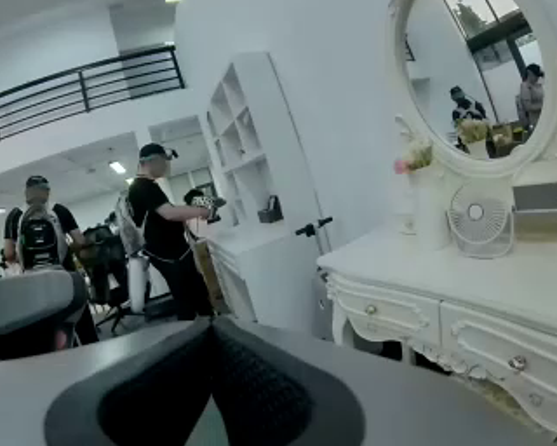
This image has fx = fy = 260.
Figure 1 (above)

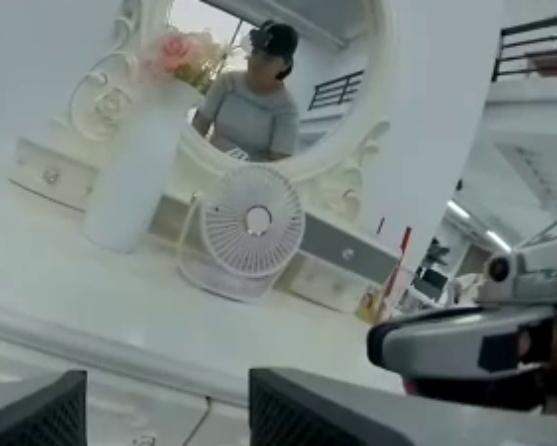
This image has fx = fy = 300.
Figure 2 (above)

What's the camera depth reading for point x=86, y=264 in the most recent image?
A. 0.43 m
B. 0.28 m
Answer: B. 0.28 m
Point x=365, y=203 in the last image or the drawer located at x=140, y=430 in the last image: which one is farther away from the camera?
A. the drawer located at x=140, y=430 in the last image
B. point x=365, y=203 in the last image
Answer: B. point x=365, y=203 in the last image
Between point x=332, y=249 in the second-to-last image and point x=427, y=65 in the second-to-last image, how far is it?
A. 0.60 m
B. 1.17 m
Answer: B. 1.17 m
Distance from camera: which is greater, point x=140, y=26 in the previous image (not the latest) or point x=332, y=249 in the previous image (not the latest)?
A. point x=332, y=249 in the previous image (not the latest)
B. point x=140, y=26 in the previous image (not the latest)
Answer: B. point x=140, y=26 in the previous image (not the latest)
